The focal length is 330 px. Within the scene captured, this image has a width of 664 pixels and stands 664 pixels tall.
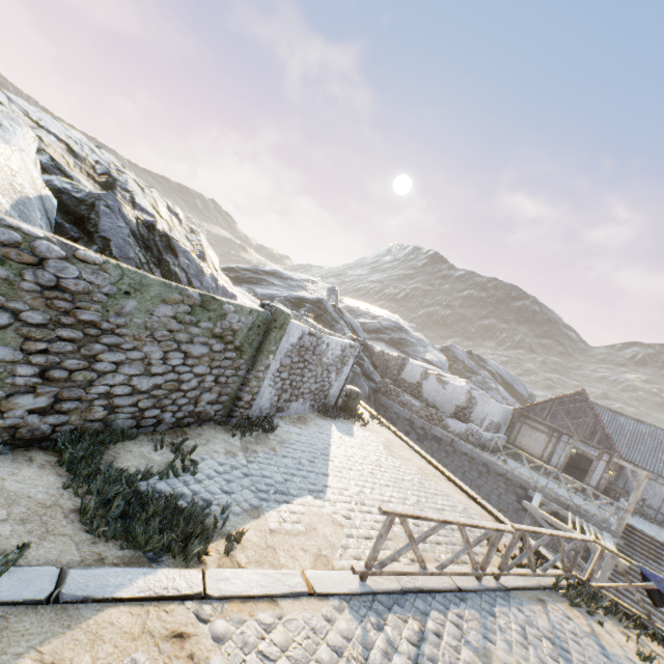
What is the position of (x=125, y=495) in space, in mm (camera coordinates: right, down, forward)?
(-2762, 2180, 4430)

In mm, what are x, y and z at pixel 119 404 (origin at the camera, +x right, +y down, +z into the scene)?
(-3692, 1255, 5777)

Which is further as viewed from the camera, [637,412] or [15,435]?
[637,412]

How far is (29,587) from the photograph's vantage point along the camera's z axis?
3104 mm

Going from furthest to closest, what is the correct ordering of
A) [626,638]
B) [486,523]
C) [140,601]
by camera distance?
1. [626,638]
2. [486,523]
3. [140,601]

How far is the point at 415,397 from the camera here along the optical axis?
23.0 metres

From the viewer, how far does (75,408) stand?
5.17 meters

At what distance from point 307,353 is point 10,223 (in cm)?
753

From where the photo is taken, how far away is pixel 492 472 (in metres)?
18.5

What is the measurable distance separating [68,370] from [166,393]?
186cm

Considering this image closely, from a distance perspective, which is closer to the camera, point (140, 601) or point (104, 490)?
point (140, 601)

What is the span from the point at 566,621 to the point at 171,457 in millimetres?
8236

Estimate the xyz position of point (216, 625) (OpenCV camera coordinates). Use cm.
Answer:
(-124, 315, 356)

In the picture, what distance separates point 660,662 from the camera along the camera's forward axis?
650 cm

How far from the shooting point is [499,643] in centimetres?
511

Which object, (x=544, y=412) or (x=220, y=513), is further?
(x=544, y=412)

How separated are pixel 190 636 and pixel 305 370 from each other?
7.69 metres

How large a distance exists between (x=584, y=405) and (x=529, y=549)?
61.7ft

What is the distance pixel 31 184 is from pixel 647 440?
115 ft

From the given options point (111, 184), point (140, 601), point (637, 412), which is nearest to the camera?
point (140, 601)

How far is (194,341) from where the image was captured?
6621mm

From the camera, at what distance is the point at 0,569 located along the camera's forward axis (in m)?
3.15

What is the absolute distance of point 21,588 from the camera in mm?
3066
